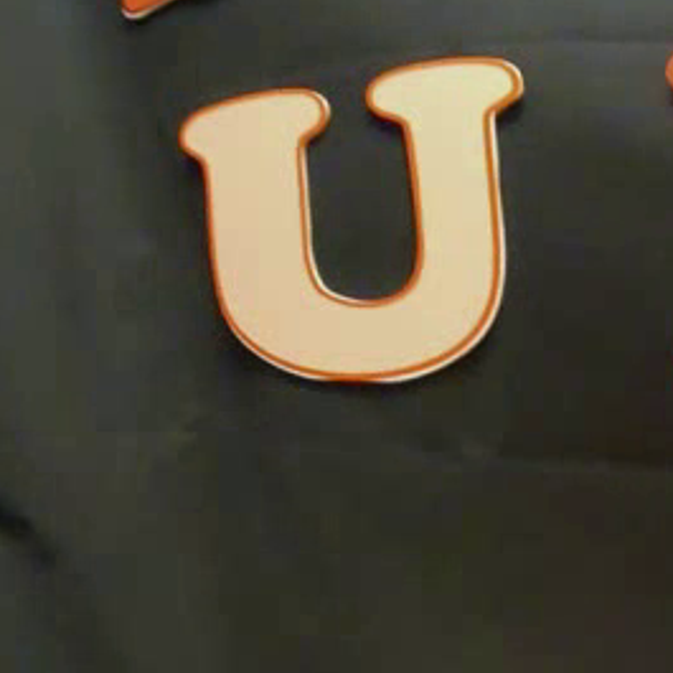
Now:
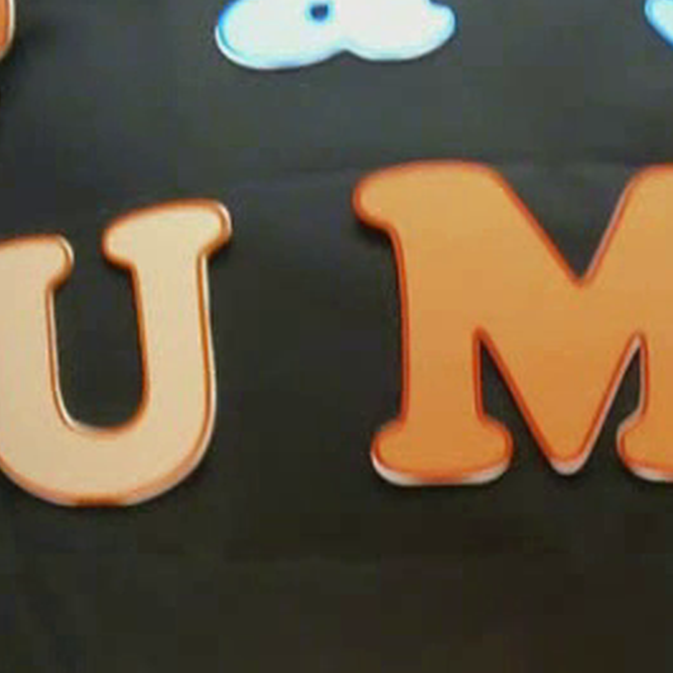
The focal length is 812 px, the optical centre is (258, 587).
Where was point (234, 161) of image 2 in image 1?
[513, 23]
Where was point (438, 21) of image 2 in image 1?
out of view
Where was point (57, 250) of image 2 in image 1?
[309, 102]
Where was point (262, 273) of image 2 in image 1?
[556, 142]
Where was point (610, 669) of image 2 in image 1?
out of view
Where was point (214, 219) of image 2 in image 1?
[503, 77]
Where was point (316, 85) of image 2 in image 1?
out of view
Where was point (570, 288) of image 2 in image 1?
out of view
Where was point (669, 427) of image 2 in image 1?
out of view
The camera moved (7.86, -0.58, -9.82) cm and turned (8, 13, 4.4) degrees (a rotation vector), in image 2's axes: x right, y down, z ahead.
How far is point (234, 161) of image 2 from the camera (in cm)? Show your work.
Match in image 1: (513, 23)
Lens distortion: too large to triangulate
Depth by eye ~ 71.2 cm
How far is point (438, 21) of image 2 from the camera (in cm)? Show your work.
Match in image 1: out of view, so can't triangulate
Depth by eye ~ 62.3 cm
